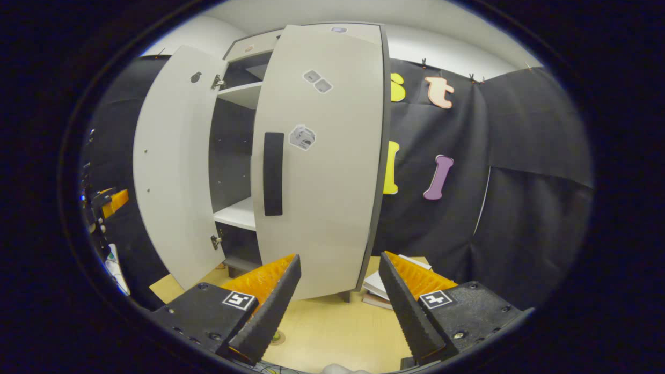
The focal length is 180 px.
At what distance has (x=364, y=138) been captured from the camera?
34.3 cm

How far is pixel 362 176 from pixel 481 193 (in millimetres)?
962

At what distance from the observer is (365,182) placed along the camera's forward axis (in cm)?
36.8

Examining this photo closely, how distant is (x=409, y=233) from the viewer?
3.137 feet

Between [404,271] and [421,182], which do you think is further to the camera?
[421,182]

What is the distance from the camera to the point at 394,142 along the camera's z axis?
873mm

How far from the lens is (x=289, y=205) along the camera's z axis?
33.6 centimetres

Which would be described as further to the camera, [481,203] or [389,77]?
[481,203]

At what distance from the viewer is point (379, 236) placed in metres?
0.99

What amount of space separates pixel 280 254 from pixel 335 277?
18.7 centimetres

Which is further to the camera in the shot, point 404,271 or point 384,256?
point 384,256

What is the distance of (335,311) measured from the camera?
0.47 metres

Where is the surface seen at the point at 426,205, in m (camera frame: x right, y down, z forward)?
(0.558, 0.121, 0.900)

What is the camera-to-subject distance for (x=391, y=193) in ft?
3.03

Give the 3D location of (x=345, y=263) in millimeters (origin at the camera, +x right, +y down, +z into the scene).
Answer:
(36, 235, 420)

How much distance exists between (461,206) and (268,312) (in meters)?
1.14

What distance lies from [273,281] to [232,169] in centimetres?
57.8
